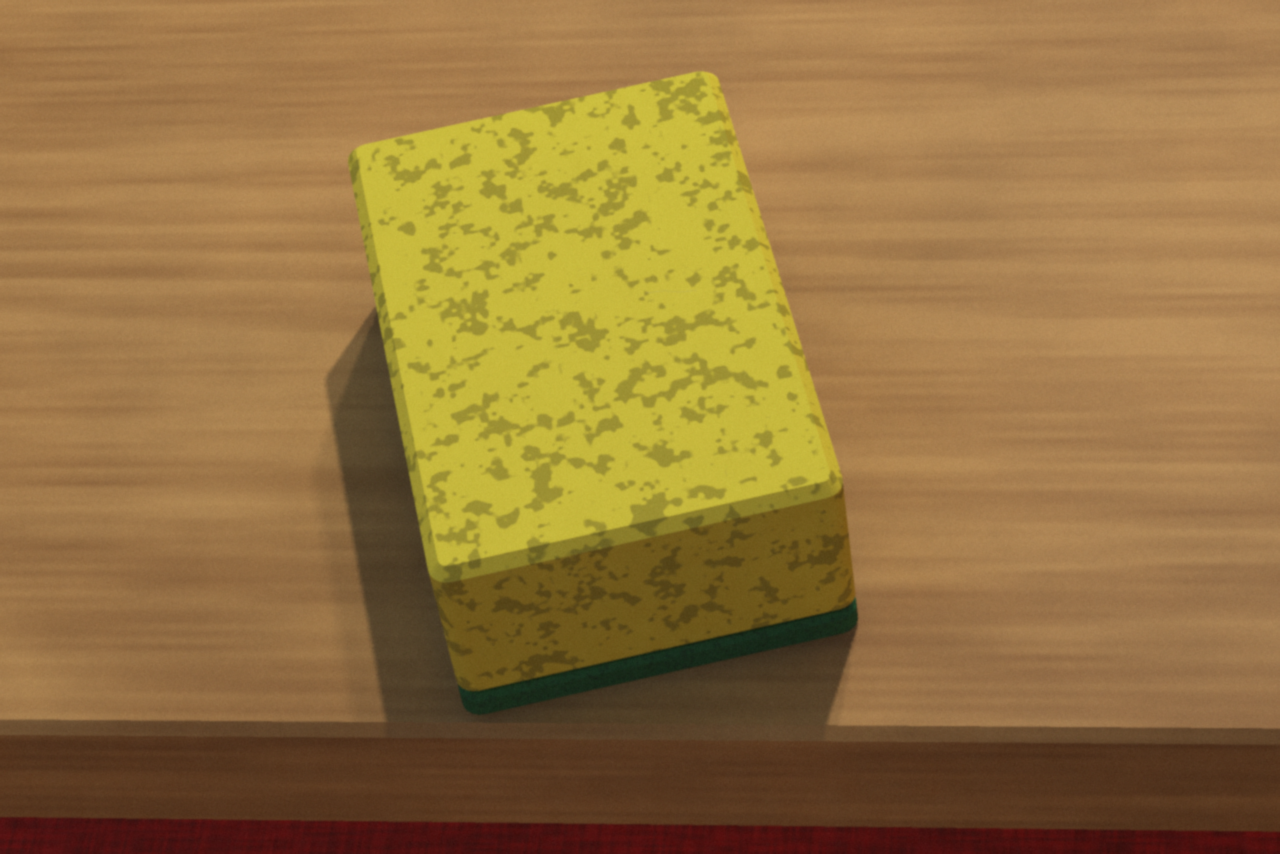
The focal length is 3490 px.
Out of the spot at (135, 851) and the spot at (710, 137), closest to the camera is the spot at (710, 137).
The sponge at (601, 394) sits 24.1 in from the camera.
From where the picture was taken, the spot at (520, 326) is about 24.6 in away.
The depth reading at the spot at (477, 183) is 25.6 in.
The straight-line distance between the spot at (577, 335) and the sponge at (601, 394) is 0.6 in.
